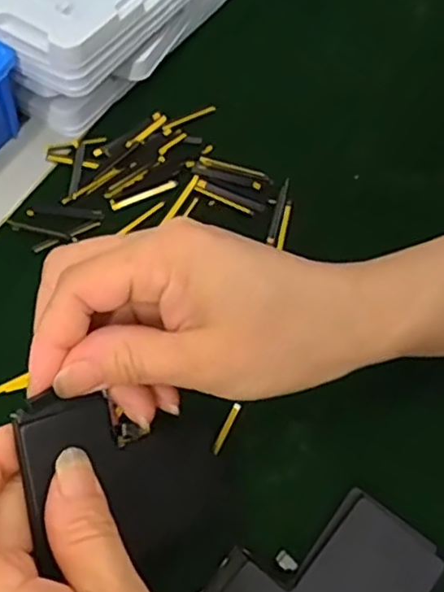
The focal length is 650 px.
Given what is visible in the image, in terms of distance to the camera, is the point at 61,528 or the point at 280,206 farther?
the point at 280,206

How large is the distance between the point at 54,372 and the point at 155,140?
0.208m

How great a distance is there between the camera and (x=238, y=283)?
217 mm

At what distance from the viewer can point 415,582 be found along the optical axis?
0.275 metres

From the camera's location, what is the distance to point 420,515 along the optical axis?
0.979 ft

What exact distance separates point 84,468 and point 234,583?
9.1 centimetres

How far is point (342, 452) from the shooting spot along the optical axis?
311 millimetres

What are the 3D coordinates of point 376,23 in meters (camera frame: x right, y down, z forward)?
(0.105, -0.191, 0.459)

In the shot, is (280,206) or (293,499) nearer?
(293,499)

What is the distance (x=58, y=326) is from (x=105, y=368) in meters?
0.022

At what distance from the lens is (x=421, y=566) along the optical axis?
27.8cm

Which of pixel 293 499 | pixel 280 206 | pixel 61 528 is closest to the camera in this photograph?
pixel 61 528

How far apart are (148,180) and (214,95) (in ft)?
0.313

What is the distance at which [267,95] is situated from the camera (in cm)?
43.1

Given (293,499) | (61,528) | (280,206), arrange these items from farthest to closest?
(280,206) → (293,499) → (61,528)

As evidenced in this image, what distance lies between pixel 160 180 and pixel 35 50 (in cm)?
10.0

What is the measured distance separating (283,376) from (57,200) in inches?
7.88

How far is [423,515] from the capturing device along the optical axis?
29.8 cm

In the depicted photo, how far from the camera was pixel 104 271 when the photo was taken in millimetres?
216

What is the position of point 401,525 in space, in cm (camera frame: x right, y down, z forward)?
(7.2, 9.4, 28.7)

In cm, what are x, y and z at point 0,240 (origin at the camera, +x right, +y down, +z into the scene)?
(-12.5, -3.2, 35.2)

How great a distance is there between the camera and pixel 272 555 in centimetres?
27.6

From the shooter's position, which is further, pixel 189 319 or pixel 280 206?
pixel 280 206
